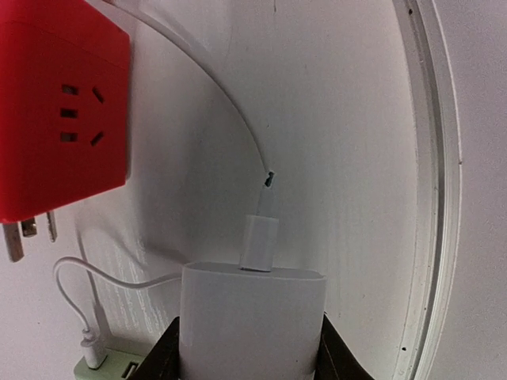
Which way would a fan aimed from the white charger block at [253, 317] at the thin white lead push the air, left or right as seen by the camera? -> Left
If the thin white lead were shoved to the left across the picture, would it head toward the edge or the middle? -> The edge
